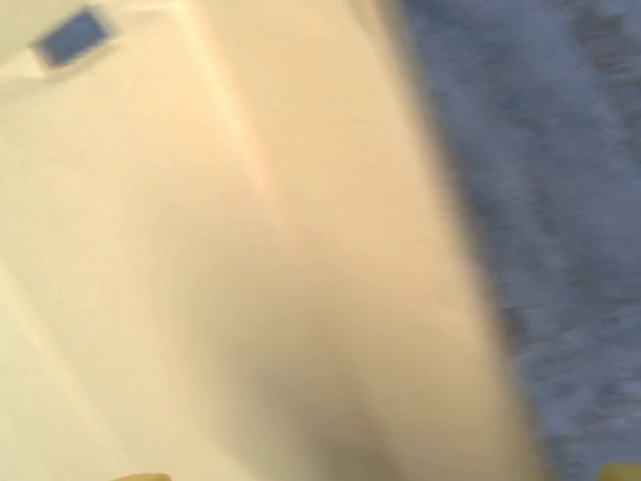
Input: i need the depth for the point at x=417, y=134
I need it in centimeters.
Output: 26.9 cm
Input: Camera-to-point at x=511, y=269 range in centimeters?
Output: 25.1 cm
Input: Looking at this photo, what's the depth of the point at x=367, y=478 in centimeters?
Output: 22.5 cm
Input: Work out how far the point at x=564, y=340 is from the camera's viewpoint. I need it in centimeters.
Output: 24.1 cm
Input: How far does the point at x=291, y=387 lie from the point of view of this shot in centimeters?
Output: 23.5 cm
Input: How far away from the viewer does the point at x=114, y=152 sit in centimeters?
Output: 25.7 cm
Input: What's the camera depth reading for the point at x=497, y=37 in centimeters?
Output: 27.5 cm
